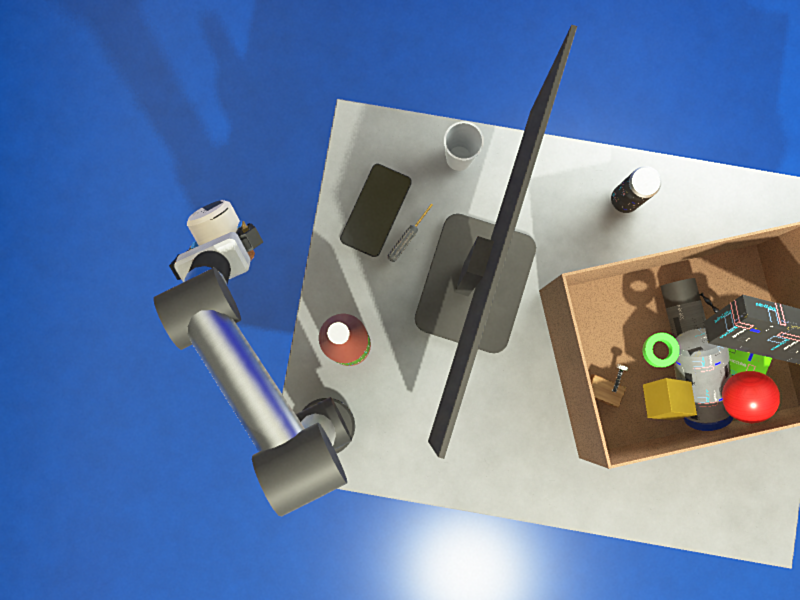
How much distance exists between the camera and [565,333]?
4.690 ft

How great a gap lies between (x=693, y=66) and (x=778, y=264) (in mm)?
986

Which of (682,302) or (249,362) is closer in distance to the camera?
(249,362)

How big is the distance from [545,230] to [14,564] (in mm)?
1552

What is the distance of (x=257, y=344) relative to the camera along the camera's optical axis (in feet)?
7.372

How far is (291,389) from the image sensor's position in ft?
5.112

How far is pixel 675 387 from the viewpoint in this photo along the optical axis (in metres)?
1.384

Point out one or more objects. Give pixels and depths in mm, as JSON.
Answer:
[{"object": "box", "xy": [669, 399], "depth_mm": 1368}, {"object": "bottle", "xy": [344, 339], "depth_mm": 1266}]

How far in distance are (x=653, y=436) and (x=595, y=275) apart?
31.0cm

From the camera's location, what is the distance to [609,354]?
156.4cm

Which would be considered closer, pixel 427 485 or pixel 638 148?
pixel 427 485

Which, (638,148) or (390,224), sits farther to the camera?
(638,148)

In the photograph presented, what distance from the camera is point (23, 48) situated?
91.51 inches

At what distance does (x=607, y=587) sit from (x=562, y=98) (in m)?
1.238

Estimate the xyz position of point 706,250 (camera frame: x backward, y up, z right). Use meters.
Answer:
(-1.469, 0.082, 0.505)

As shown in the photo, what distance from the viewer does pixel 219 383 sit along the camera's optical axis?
1.040m

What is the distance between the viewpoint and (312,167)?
229.5 cm

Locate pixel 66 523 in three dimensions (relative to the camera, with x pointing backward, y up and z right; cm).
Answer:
(-220.0, -55.1, -82.2)
